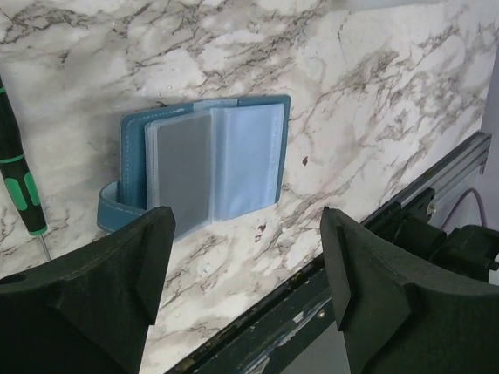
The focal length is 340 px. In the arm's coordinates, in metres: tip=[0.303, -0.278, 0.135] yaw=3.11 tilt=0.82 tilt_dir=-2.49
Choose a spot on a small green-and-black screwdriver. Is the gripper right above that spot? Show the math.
Small green-and-black screwdriver: pixel (0, 132)
Where the gripper would land: (158, 160)
Offset right in the image ≈ -0.074 m
Offset up in the image ≈ 0.029 m
Image right, in the arm's axes = (cos(yaw), sin(yaw)) = (cos(3.11), sin(3.11)) = (-1.000, 0.032)
Image up, in the arm's axes = (-sin(yaw), cos(yaw)) = (-0.032, -1.000)
Move = offset right × image right + offset up × image up = -0.074 × (-1.000, 0.032) + 0.029 × (-0.032, -1.000) = (0.073, -0.031) m
Goal = tip + move = (0.303, -0.278) + (0.073, -0.031) = (0.376, -0.309) m
Length of the move = √(0.073² + (-0.031)²) = 0.079 m
Lined up (within 0.02 m)? 0.079 ≥ 0.02, so no
